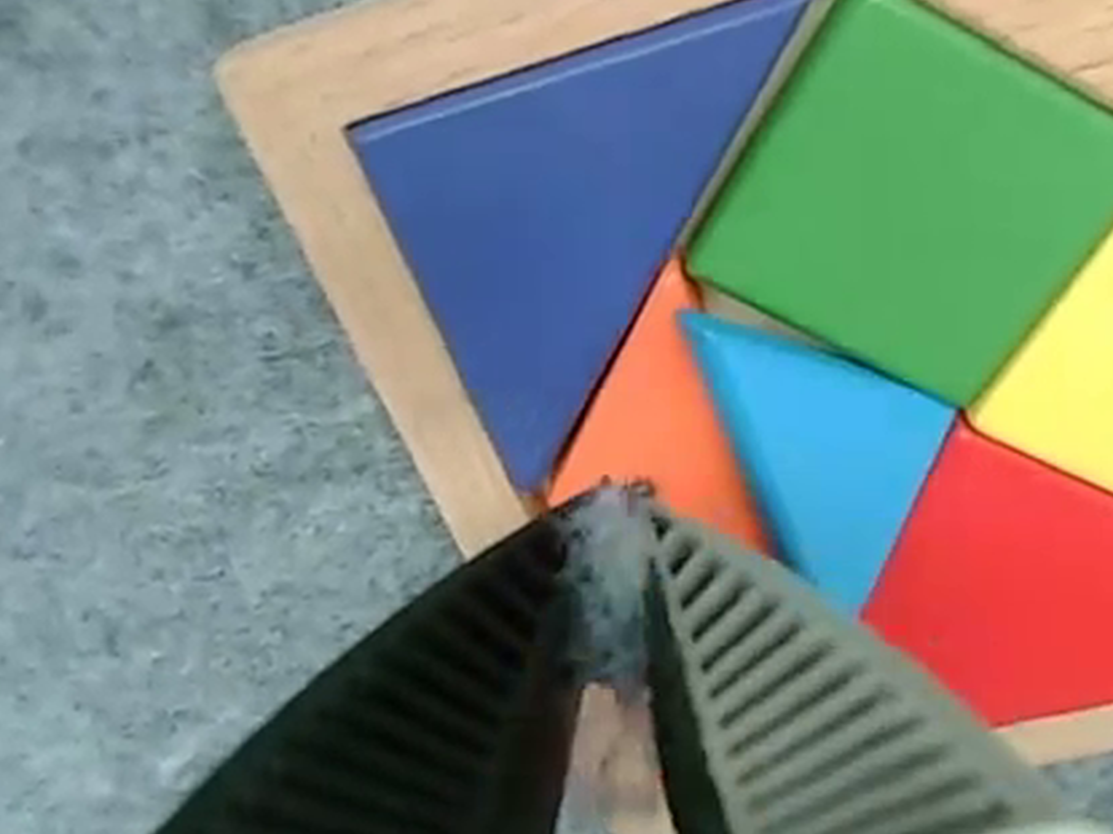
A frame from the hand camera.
In the camera image, the red triangle near (1098, 588) is present on which side of the blue triangle near (553, 215): right or left?
(A) left (B) right
(B) right
Which side edge of the image is the green square not close to, left or right?
(A) right (B) left
(B) left
If the arm is centered on the blue triangle near (553, 215) and needs to be centered on the small light-blue triangle near (819, 443), does it move right or left in the camera view?
(A) left (B) right
(B) right
Should a centred tool travel away from or towards the left side of the frame to grab the small light-blue triangle near (819, 443)?
(A) towards (B) away from
(B) away from
Would the green square be on the left or right hand side of a person facing the camera head-on?
(A) left (B) right
(A) left
